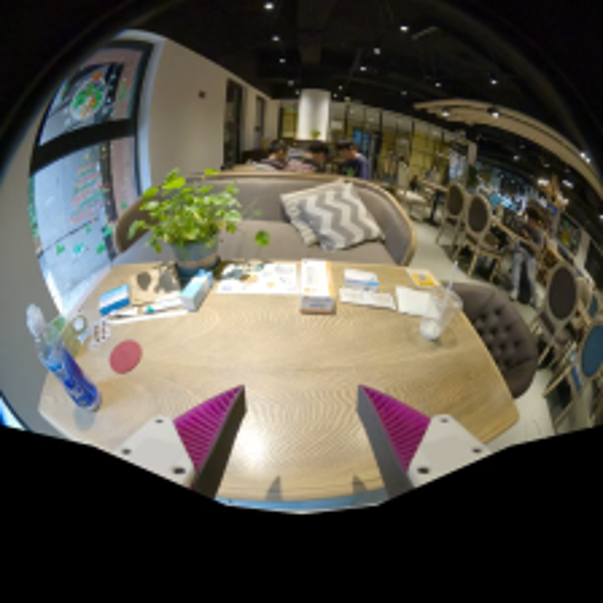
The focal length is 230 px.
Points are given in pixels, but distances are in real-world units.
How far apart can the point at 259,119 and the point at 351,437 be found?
236.94 inches

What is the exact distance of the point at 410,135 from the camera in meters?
4.620

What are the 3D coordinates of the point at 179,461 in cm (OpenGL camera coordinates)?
(-4.7, -6.1, -6.2)

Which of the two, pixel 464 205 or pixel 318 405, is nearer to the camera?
pixel 318 405

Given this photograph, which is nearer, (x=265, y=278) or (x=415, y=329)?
(x=415, y=329)

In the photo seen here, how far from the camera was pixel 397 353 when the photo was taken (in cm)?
46.4

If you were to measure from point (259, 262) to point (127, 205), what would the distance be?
154.7 cm

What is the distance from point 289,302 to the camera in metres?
0.569

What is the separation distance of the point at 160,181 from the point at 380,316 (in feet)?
6.742

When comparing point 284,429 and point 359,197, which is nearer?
point 284,429

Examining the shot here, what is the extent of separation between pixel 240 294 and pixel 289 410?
0.325 meters

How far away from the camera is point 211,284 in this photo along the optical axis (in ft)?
1.923

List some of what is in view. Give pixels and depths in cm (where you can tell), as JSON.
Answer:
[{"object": "cushion", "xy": [332, 216], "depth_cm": 127.9}, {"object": "grey chair", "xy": [502, 329], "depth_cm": 52.1}, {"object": "potted green plant", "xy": [184, 216], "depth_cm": 47.9}, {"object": "clear plastic water bottle", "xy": [60, 359]}, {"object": "long wooden table", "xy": [297, 351], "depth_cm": 45.6}]

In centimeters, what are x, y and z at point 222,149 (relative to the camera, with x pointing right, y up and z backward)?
(-123.9, 230.8, -289.6)

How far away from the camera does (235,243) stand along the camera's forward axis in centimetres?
125.3

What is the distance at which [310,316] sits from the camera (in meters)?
0.537

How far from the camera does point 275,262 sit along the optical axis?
71.1 cm

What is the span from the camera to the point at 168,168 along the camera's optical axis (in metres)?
1.631
